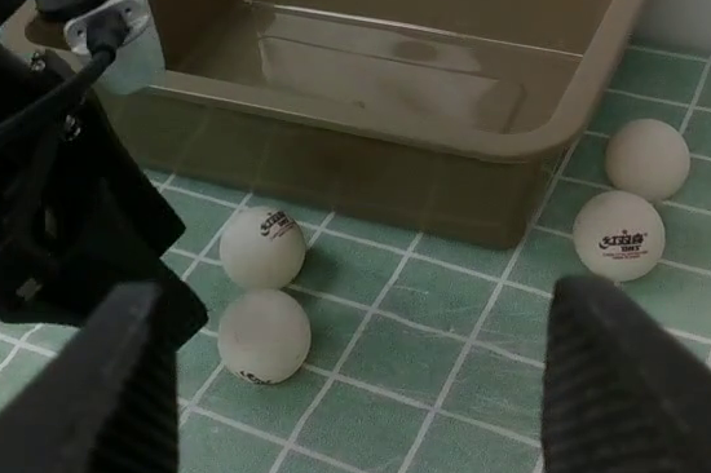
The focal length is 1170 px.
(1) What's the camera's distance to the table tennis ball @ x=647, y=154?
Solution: 55.6 centimetres
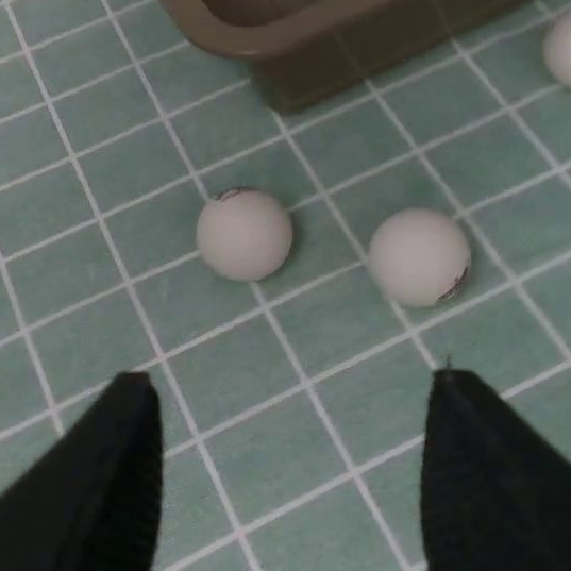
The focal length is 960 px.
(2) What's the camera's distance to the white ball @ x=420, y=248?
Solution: 38.8 centimetres
